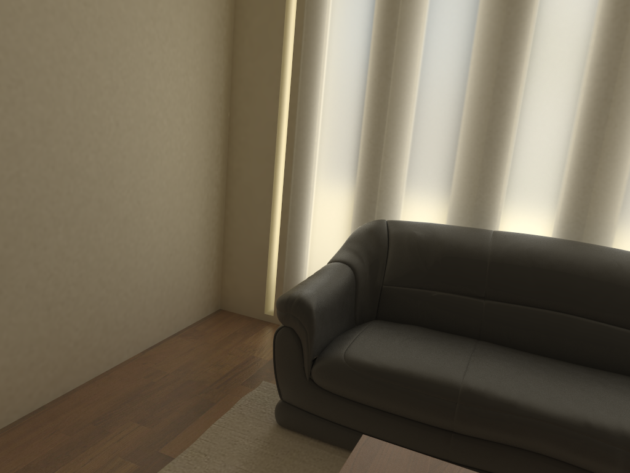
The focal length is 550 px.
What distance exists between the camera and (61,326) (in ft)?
8.30

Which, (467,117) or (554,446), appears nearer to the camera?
(554,446)

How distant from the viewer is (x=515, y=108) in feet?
9.12

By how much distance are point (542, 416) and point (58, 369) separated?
211 centimetres

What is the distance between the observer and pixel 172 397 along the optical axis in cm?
267

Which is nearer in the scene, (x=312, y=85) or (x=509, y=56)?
(x=509, y=56)

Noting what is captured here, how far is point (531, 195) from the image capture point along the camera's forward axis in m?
2.83

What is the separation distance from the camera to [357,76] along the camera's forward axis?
3082mm

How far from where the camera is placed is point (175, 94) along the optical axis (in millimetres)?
2970

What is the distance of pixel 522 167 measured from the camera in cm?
282

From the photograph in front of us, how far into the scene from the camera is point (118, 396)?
8.65 feet

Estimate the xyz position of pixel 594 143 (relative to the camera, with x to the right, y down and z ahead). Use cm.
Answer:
(136, -46, 267)

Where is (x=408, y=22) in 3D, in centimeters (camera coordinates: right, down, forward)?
(50, -114, 291)

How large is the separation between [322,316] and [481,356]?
70 centimetres

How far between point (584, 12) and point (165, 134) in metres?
2.18

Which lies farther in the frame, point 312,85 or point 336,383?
point 312,85

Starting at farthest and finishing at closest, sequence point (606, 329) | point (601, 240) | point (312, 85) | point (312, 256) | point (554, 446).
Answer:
1. point (312, 256)
2. point (312, 85)
3. point (601, 240)
4. point (606, 329)
5. point (554, 446)

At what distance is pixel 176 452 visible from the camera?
2275mm

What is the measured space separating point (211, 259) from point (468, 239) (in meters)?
1.71

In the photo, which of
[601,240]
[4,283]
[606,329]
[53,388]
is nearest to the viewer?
[4,283]

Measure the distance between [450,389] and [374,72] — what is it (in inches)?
69.7

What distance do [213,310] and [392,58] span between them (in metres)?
2.00

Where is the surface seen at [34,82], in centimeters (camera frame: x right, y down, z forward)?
(-112, -61, 218)
